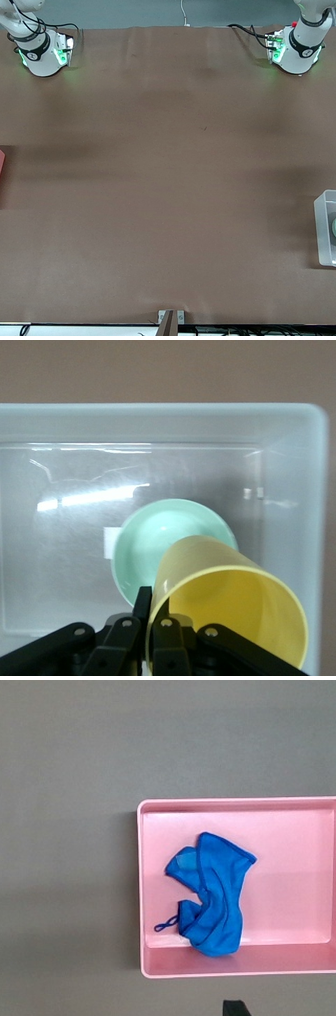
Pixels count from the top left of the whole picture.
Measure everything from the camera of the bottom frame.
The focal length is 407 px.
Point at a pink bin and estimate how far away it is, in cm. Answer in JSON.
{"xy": [295, 872], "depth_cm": 63.5}
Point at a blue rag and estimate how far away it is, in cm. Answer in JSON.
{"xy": [211, 898], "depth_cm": 61.0}
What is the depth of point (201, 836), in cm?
61.7
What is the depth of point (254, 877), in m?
0.636
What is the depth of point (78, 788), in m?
0.621
